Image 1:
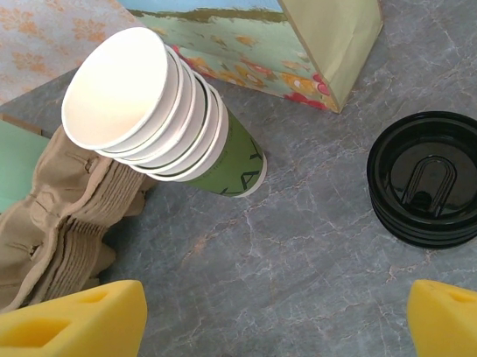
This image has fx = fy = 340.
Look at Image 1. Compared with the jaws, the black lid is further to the right in the image.
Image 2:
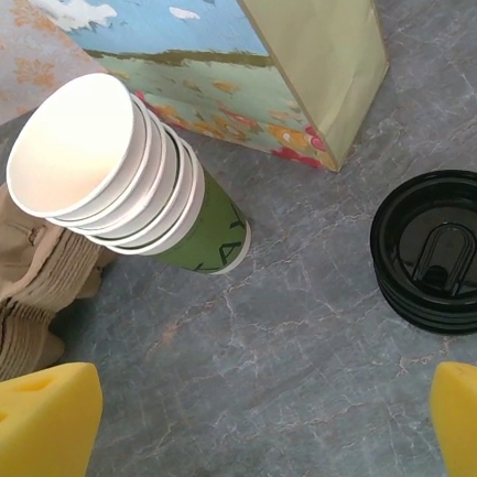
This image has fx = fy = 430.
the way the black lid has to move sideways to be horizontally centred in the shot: left.
